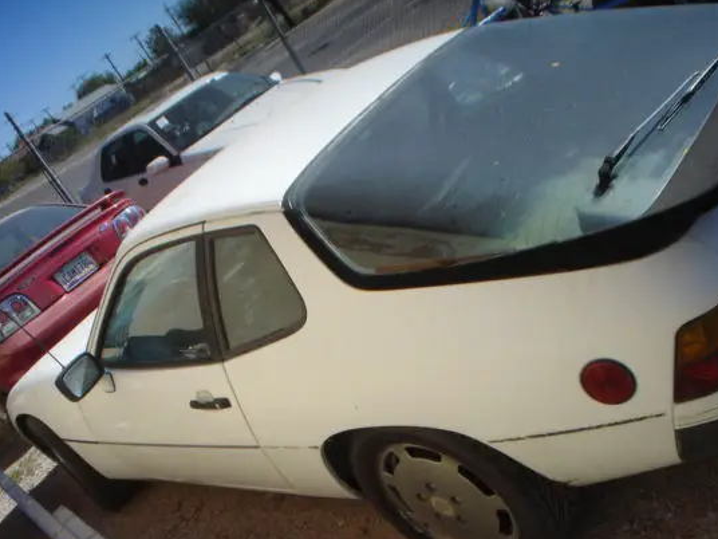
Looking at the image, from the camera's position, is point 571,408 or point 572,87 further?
point 572,87

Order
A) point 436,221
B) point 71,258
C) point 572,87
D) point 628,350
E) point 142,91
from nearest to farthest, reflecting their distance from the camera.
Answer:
point 628,350 < point 436,221 < point 572,87 < point 71,258 < point 142,91

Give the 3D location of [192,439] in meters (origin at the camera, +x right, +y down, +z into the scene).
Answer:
(-0.69, 0.70, 2.81)

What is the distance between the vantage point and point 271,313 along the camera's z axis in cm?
230

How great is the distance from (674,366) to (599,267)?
30cm

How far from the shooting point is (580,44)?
2.58m

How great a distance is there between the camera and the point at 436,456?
7.27 ft

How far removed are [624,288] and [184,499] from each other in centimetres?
303

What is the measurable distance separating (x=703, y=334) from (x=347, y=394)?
105 centimetres

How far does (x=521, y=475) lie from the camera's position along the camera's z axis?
2.05 m

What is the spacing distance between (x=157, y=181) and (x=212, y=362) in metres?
5.81

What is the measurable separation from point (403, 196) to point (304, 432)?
2.99ft

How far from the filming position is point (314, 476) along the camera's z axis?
2.54 meters

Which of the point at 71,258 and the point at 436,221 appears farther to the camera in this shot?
the point at 71,258

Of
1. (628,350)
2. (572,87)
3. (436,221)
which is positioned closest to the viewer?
(628,350)

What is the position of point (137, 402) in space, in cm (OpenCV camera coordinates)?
(-94, 57, 290)

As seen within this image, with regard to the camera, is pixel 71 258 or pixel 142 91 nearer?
pixel 71 258

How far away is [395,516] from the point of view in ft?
8.25

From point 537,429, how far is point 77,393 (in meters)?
1.93

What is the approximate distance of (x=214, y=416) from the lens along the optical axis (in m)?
2.63

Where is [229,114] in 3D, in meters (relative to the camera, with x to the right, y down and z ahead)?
(-1.48, -1.77, 7.78)

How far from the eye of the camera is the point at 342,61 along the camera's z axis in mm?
12791

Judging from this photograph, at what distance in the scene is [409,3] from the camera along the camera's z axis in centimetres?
1292
